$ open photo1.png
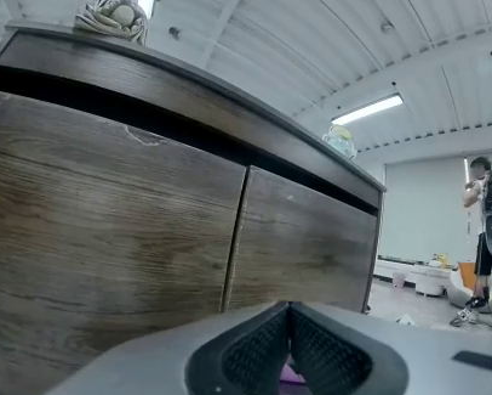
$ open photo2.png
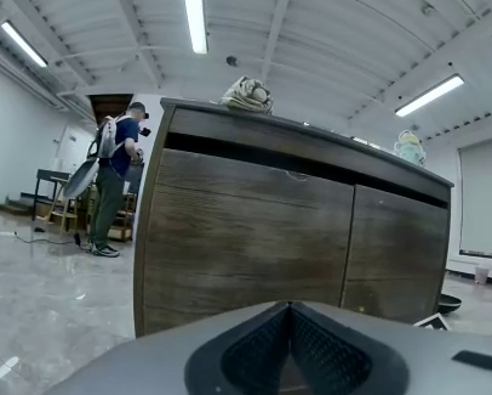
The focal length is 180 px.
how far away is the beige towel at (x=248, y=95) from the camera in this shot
0.3 m.
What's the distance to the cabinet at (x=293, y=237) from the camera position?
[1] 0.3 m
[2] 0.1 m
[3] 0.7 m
1
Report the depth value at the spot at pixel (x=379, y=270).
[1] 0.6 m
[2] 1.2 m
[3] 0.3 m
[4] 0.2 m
3
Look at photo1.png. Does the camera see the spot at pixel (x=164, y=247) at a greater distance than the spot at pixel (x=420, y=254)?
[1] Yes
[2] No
2
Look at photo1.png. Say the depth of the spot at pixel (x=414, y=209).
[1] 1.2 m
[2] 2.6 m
2
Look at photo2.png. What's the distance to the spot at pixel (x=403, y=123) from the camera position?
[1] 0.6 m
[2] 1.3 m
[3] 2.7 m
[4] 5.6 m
3
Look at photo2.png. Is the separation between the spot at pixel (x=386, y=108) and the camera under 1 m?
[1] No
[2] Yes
1
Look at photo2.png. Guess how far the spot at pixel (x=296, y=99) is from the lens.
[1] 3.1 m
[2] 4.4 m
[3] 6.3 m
1
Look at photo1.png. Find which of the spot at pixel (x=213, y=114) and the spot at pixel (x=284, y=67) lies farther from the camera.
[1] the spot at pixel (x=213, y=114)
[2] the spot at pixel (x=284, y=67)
2
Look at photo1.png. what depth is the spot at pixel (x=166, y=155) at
0.2 m.
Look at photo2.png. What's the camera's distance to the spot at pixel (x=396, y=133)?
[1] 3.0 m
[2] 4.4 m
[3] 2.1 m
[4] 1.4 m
1
